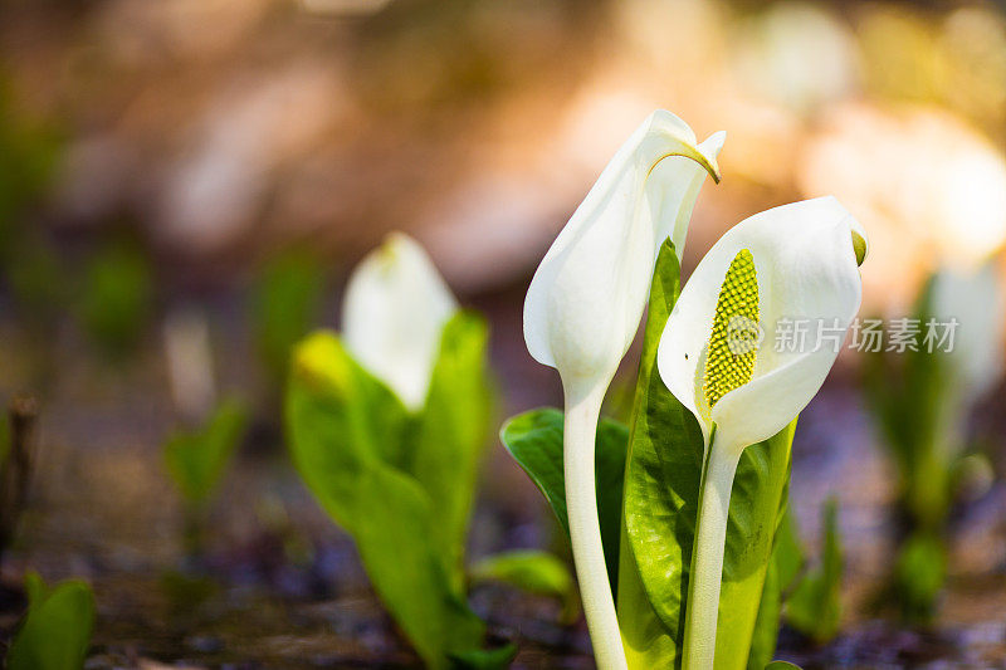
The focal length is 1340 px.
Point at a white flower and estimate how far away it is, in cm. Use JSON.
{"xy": [751, 360], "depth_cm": 48.2}
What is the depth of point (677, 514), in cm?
51.3
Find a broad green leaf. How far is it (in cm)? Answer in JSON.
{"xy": [659, 494], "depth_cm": 50.9}
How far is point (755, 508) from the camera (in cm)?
50.2
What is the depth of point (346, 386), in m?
0.657
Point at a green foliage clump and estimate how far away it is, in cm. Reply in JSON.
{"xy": [820, 587], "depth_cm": 64.3}
